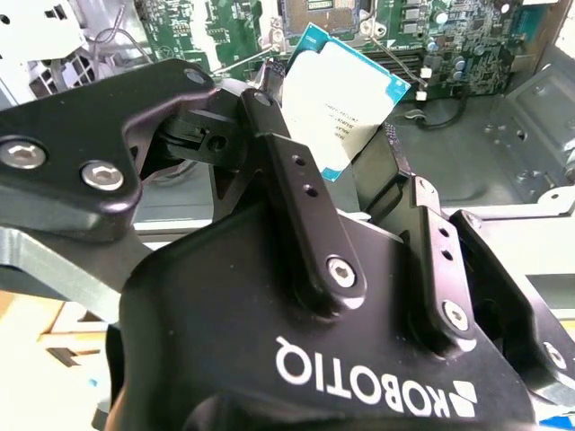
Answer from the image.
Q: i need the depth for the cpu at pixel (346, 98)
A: 12.9 cm or so.
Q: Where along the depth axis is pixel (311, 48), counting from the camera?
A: Close to 12.4 cm.
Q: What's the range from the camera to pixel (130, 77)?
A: I'd estimate 8.2 cm.
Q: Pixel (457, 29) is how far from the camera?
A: Around 27.8 cm.
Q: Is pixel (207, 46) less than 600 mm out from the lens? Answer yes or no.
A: Yes
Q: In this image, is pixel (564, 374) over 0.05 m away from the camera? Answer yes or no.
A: Yes
